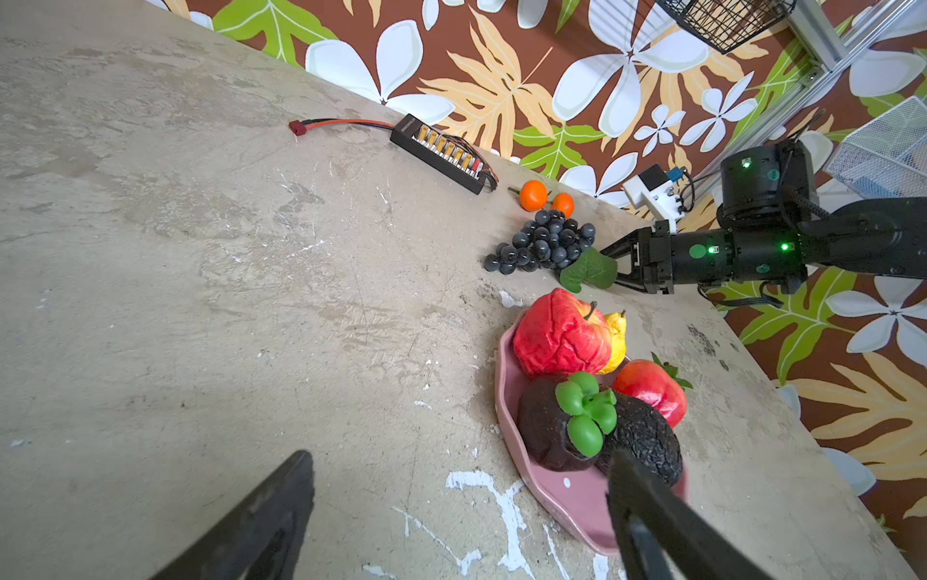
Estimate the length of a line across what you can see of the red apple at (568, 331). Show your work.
True span ≈ 7.4 cm
Endpoints: (514, 335), (609, 328)
Span in pixels = √((609 − 514)² + (335 − 328)²) = 95 px
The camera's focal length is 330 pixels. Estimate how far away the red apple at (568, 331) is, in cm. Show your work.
Distance from the camera = focal length × true span / span in pixels = 330 × 7.4 / 95 = 25.7 cm
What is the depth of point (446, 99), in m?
0.541
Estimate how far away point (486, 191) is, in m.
0.478
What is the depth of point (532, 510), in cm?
22.3
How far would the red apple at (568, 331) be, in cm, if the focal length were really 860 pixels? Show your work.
Distance from the camera = focal length × true span / span in pixels = 860 × 7.4 / 95 = 67.0 cm
